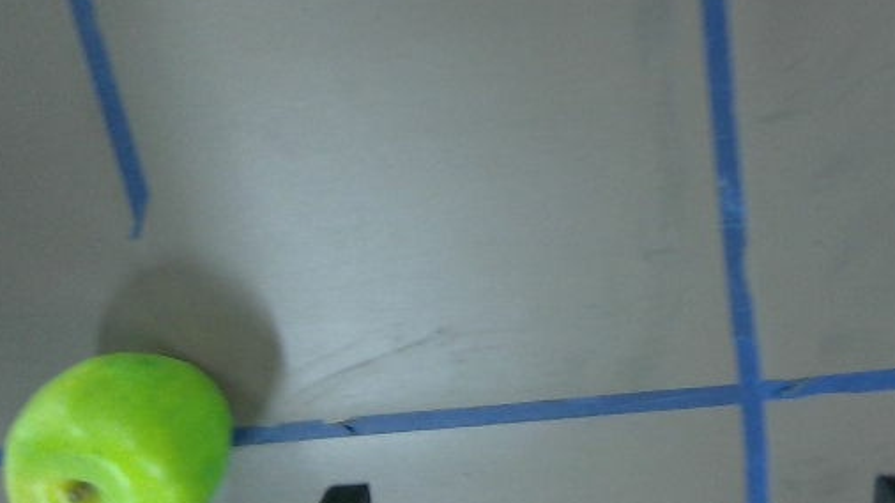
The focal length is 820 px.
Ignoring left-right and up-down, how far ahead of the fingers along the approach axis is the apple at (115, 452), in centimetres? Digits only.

14.1

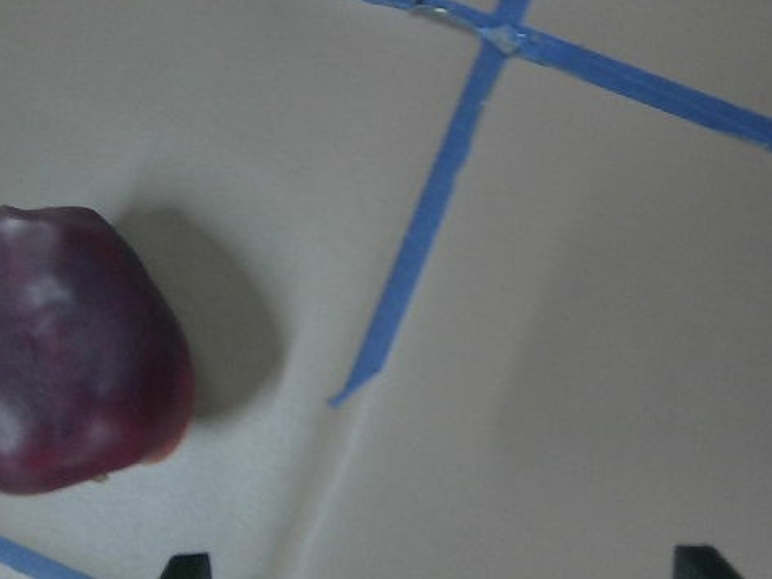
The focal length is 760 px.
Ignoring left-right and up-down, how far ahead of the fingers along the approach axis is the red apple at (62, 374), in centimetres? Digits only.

6.5

